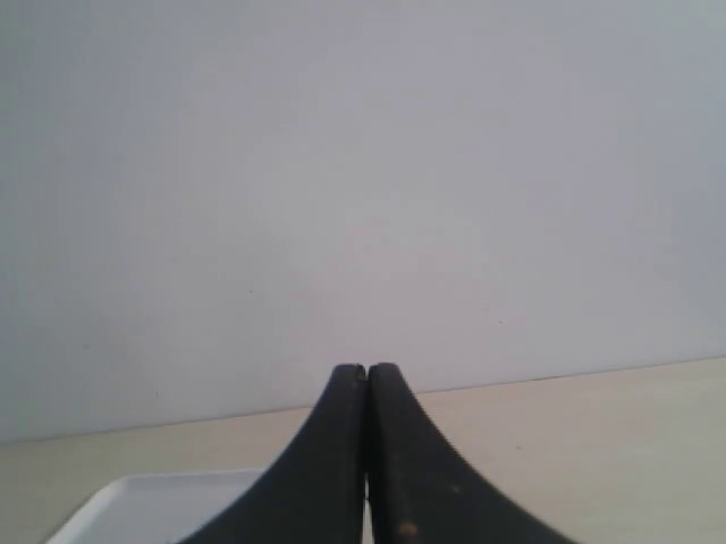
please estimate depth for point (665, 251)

roughly 24.6 inches

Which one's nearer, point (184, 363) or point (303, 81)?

point (303, 81)

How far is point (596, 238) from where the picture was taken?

roughly 24.7 inches

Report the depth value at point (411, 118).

roughly 23.8 inches

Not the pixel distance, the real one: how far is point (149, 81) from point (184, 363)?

roughly 13.4 inches

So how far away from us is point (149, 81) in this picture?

roughly 24.2 inches

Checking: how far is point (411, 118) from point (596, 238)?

roughly 9.7 inches

